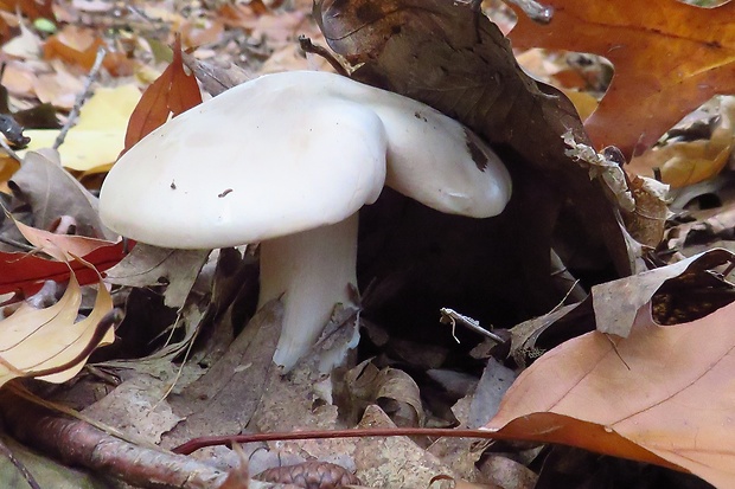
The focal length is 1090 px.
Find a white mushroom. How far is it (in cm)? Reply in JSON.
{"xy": [295, 181], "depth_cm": 17.7}
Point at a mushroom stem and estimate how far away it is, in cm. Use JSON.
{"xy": [308, 282], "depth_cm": 21.3}
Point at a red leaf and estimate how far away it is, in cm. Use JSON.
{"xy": [164, 100], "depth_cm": 26.2}
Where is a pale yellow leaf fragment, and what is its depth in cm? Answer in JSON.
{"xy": [94, 130], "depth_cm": 33.6}
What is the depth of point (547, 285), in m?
0.226
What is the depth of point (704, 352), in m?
0.166
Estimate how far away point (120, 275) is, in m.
0.215
